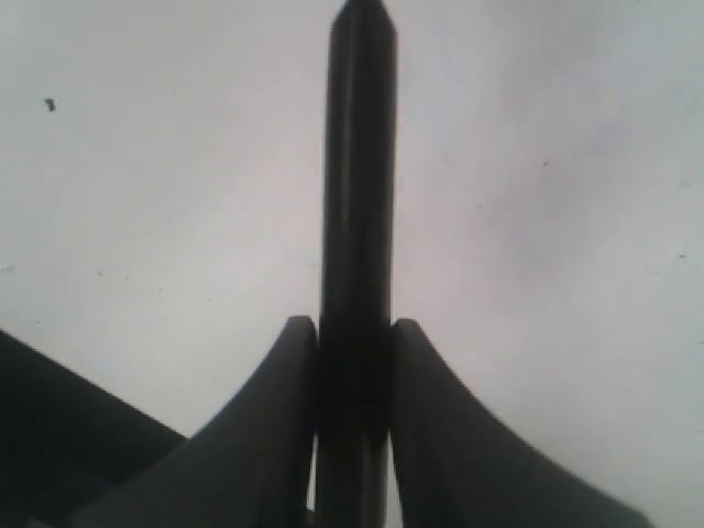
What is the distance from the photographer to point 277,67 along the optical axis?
0.140 meters

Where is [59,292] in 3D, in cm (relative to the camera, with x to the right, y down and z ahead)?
(-8.9, 1.6, 16.8)

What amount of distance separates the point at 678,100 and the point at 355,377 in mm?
125

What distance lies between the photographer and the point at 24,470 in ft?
0.665

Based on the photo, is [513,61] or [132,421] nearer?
[513,61]

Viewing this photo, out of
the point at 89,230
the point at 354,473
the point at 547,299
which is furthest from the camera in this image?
the point at 547,299

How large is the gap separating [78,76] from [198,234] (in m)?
0.052

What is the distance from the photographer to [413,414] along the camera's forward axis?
3.25 inches

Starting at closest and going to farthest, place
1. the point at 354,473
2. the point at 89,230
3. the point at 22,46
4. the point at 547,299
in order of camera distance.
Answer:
1. the point at 354,473
2. the point at 22,46
3. the point at 89,230
4. the point at 547,299

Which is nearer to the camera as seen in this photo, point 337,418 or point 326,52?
point 337,418

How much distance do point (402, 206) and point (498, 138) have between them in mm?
34

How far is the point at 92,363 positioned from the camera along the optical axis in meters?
0.184

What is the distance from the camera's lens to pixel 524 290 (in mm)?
186

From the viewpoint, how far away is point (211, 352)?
187 mm

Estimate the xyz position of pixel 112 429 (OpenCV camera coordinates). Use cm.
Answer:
(-8.6, 6.9, 19.9)

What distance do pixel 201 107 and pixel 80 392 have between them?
113mm

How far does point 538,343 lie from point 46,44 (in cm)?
17.8

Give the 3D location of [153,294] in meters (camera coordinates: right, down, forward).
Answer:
(-0.062, 0.017, 0.172)

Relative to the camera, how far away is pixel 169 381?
0.628 feet

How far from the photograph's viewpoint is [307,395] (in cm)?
9.2

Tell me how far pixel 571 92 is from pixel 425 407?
0.353 feet

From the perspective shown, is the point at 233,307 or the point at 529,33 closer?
the point at 529,33

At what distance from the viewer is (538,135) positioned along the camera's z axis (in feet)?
0.515
